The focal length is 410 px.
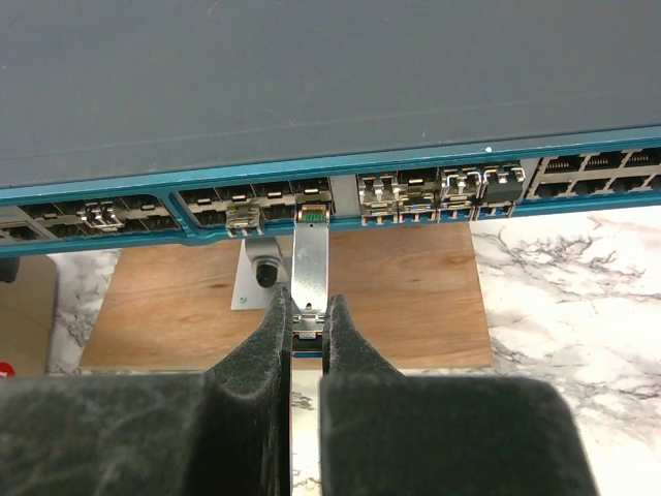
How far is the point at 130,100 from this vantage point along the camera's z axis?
17.1 centimetres

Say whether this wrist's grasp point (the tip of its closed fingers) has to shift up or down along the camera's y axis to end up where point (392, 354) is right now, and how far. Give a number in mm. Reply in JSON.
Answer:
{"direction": "down", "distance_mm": 82}

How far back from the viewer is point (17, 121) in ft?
0.566

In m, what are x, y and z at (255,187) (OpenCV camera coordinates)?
(-0.030, -0.024, 0.155)

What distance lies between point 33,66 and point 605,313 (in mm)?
488

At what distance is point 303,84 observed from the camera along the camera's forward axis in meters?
0.163

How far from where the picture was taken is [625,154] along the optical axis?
0.476 feet

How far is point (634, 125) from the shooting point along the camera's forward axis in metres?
0.135

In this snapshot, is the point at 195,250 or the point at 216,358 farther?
the point at 195,250

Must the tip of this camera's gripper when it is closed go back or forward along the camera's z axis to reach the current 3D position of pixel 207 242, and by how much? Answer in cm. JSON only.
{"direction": "forward", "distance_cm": 2.8}

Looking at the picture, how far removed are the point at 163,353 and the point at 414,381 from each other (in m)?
0.461

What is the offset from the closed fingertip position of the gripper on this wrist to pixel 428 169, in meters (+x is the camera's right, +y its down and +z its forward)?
(0.041, -0.050, 0.001)

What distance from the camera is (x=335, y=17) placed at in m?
0.186

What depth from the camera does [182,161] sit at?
0.148 m

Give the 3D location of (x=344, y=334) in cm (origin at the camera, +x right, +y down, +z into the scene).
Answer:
(0.3, 2.1, 10.4)

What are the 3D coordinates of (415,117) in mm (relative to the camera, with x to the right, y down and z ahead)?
(30, -49, 147)

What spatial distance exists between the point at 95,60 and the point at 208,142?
0.299ft

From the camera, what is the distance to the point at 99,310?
485mm

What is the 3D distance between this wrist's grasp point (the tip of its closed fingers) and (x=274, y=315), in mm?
30

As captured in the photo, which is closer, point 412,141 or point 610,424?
point 412,141

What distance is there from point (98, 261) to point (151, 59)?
0.438m

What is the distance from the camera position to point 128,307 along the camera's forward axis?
0.480 meters

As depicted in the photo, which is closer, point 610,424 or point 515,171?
point 515,171

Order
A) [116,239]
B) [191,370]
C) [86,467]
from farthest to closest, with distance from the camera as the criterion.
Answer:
1. [191,370]
2. [116,239]
3. [86,467]

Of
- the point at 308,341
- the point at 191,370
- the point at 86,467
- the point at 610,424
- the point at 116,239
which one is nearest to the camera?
the point at 86,467

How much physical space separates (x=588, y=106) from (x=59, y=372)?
55.3 cm

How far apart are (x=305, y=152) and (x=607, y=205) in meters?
0.127
